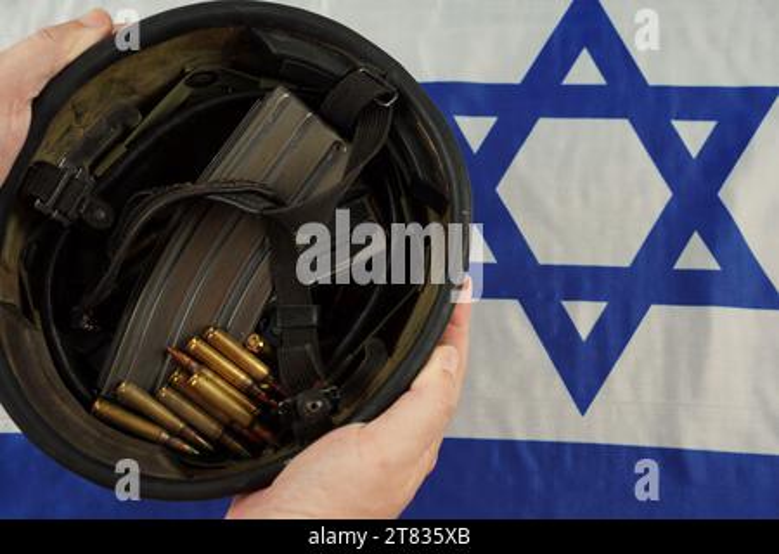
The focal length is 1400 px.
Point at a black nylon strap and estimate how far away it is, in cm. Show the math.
Location: (321, 208)
Edges: (283, 385), (362, 70)
Size in pixels = sqrt((362 - 283)^2 + (385 - 70)^2) = 325 px
Physical size ≈ 15.8 cm
Depth = focal length * physical size / size in pixels = 1400 * 15.8 / 325 = 68.1 cm
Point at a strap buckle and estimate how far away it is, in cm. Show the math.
Location: (68, 194)
Edges: (32, 168), (111, 222)
Size in pixels = sqrt((111 - 32)^2 + (222 - 168)^2) = 96 px
Physical size ≈ 4.6 cm
Depth = focal length * physical size / size in pixels = 1400 * 4.6 / 96 = 67.1 cm
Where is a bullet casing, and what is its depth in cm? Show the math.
Location: (137, 425)
Edges: (92, 404), (196, 452)
Size in pixels = sqrt((196 - 92)^2 + (452 - 404)^2) = 115 px
Physical size ≈ 5.6 cm
Depth = focal length * physical size / size in pixels = 1400 * 5.6 / 115 = 68.2 cm
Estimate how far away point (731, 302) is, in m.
0.787
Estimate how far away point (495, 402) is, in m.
0.791
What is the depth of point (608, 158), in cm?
80.6
